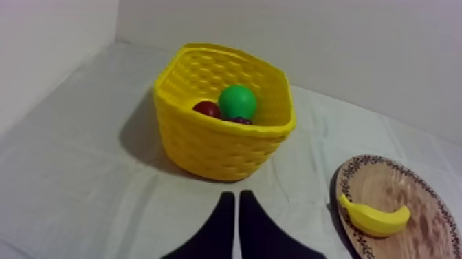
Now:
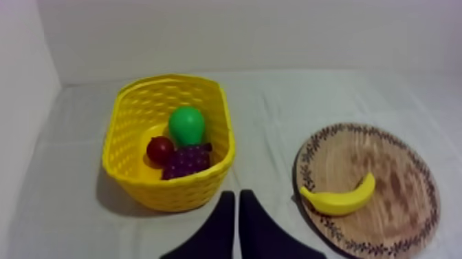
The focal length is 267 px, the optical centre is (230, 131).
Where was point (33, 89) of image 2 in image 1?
[91, 24]
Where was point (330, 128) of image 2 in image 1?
[371, 157]
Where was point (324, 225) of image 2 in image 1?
[356, 240]
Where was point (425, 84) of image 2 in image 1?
[457, 155]
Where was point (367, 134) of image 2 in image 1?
[403, 174]
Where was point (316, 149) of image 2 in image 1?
[356, 169]
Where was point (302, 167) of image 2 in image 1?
[342, 180]
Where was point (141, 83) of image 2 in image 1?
[208, 48]
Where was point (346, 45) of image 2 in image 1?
[396, 95]
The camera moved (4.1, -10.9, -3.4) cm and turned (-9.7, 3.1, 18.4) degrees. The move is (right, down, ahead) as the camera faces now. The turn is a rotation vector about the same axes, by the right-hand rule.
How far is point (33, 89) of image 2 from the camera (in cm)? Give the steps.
Same point in image 1: (91, 24)
Lens distortion: too large to triangulate
Depth ~ 48.3 cm
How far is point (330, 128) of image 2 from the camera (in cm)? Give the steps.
Same point in image 1: (371, 157)
Lens distortion: too large to triangulate
Depth ~ 52.2 cm
